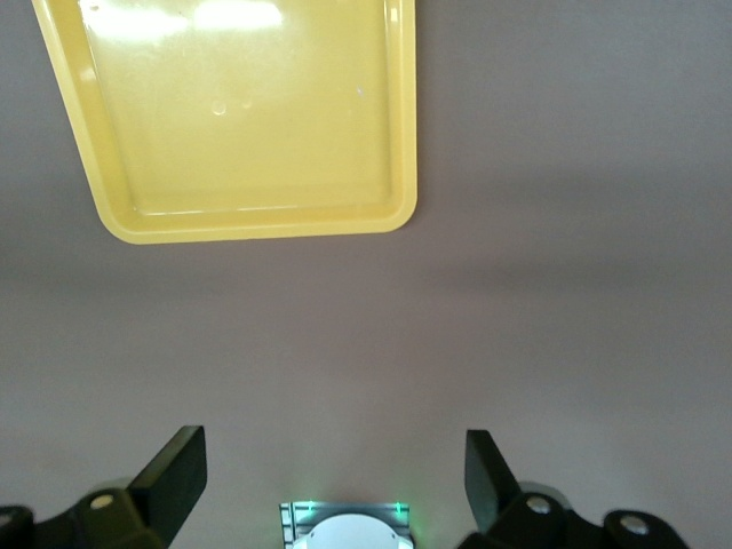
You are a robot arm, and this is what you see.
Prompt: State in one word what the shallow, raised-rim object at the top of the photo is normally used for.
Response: Holding

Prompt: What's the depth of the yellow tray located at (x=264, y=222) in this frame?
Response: 0.471 m

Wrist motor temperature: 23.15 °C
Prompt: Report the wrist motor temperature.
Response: 23.15 °C

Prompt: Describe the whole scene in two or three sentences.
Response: An empty, shiny yellow tray lies on a plain grey surface, cut off by the top edge of the photo. Two black gripper fingers reach in from the bottom corners. Between them at the bottom edge is a rounded white part with a greenish glow around it.

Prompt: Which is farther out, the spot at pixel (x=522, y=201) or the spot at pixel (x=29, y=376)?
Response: the spot at pixel (x=29, y=376)

